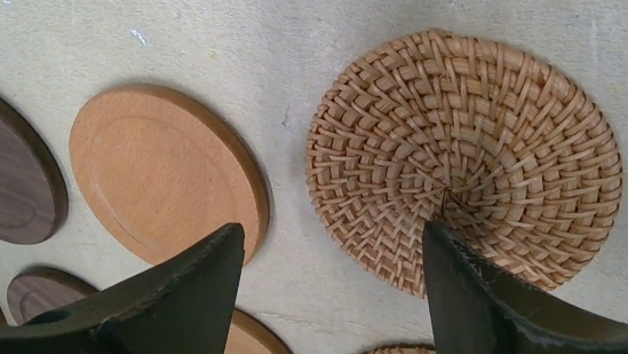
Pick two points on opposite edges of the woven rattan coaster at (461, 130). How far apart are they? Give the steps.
True size ~ 9.6 cm
Edges: (306, 170), (618, 153)
Size in the image = sqrt((618 - 306)**2 + (170 - 153)**2) = 312 px
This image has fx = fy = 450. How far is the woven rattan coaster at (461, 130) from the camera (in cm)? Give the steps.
Distance from the camera = focal length * true size / size in the image = 450 * 9.6 / 312 = 13.8 cm
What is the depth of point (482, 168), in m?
0.135
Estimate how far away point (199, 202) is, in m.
0.176
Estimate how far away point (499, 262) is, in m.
0.145
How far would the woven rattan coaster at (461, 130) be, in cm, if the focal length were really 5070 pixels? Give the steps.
Distance from the camera = focal length * true size / size in the image = 5070 * 9.6 / 312 = 156.0 cm
